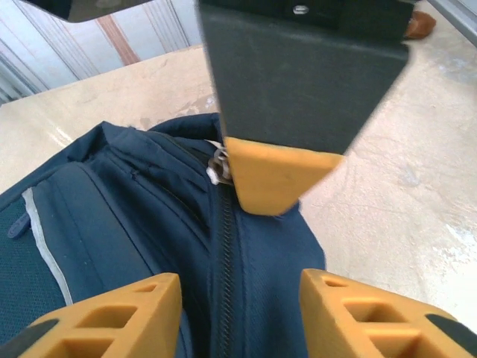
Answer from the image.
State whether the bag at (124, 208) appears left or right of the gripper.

left

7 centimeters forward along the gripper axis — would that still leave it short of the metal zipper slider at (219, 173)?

no

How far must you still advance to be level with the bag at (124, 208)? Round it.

3 inches

